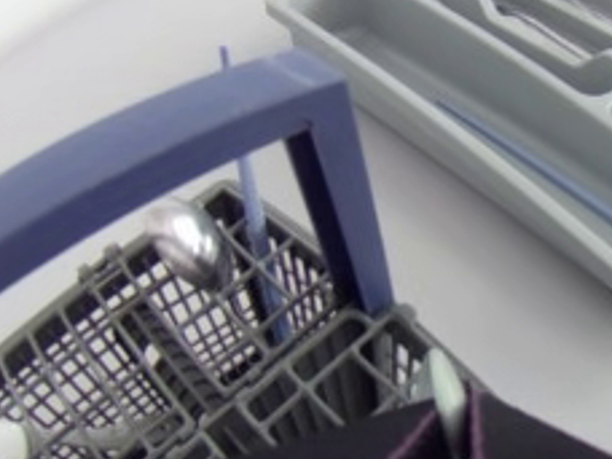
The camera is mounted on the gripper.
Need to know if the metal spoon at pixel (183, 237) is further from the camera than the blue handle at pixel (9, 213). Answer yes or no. yes
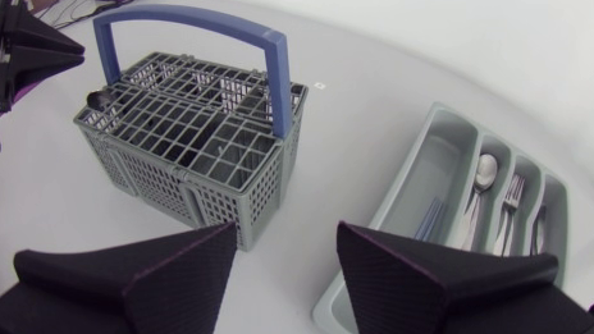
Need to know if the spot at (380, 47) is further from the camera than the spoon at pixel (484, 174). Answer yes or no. yes
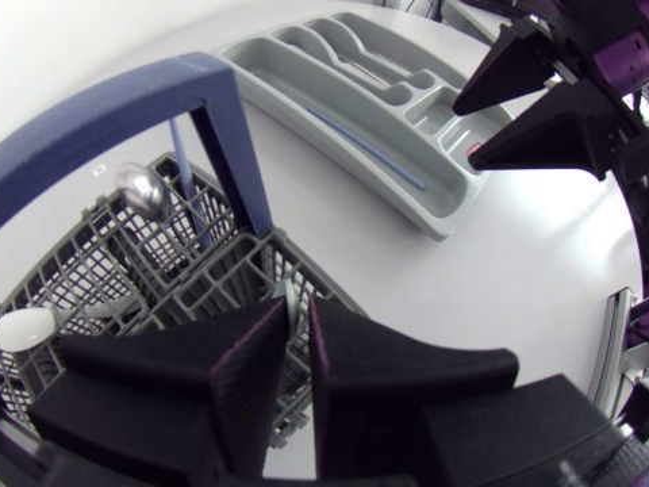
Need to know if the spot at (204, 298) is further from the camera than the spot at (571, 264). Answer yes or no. no
